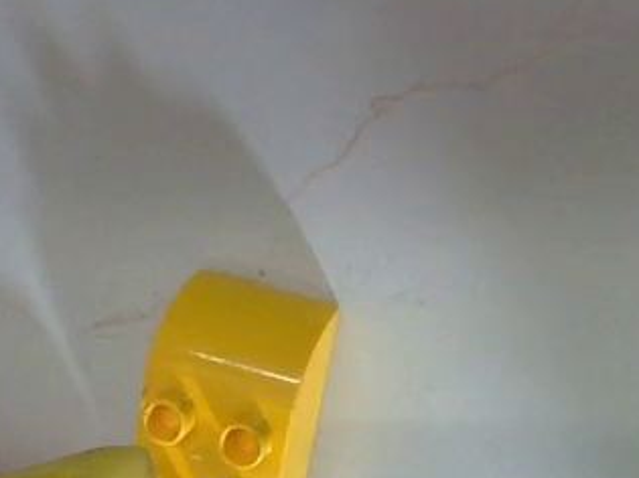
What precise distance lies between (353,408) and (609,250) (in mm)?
63

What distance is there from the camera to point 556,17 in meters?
0.144

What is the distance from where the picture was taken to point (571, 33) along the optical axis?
5.67 inches

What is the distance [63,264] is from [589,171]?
0.383 ft

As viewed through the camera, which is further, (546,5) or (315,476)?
(315,476)

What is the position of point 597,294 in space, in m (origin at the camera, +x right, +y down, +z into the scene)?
(0.054, 0.011, 0.150)

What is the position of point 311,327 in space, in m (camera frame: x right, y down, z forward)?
(-0.001, 0.017, 0.161)

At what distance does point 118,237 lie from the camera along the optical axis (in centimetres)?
18.2

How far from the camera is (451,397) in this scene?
0.163 metres

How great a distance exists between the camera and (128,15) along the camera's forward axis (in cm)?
17.3

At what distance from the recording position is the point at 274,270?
6.75 inches

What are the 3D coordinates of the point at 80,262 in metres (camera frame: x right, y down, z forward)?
(-0.052, 0.005, 0.187)

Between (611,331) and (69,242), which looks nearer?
(611,331)

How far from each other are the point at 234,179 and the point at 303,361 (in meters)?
0.042

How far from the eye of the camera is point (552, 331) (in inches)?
6.06

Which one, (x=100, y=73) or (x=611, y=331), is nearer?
(x=611, y=331)

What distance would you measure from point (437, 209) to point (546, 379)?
0.040 meters

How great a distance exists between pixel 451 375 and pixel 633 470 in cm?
4.1

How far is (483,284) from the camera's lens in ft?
0.516

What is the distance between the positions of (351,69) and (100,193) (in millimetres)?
63

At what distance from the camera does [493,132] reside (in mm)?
152
